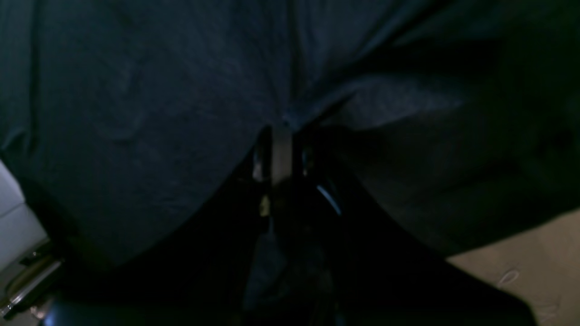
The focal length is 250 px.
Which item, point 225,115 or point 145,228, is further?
point 145,228

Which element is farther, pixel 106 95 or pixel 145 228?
pixel 145 228

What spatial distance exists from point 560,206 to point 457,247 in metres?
0.06

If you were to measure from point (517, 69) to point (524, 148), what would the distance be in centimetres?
4.5

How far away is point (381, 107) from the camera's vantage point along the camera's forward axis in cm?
15.7

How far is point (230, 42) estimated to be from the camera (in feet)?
0.58

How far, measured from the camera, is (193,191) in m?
0.28

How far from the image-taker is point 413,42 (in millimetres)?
135

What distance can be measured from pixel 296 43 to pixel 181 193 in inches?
8.52

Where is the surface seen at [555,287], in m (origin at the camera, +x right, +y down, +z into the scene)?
(0.181, 0.085, 0.166)

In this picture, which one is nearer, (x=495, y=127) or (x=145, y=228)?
(x=495, y=127)

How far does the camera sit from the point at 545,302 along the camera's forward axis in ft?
0.57

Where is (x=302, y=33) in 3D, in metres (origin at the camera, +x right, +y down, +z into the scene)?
(0.007, -0.081, 0.155)

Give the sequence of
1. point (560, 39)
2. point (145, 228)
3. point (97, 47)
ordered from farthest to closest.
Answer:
1. point (145, 228)
2. point (97, 47)
3. point (560, 39)

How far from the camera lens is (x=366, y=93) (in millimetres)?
156

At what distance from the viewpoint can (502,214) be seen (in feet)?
0.52

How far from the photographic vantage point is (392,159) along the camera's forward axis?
6.68 inches

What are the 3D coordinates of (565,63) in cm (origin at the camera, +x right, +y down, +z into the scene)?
(12.9, -4.7, 11.4)

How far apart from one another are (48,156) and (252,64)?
1.400 ft

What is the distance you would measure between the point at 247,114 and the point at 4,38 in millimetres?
351

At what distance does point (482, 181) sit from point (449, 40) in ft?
0.29

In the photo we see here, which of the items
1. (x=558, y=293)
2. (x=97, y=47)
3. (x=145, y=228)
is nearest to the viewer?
(x=558, y=293)

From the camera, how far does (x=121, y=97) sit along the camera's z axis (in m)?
0.25
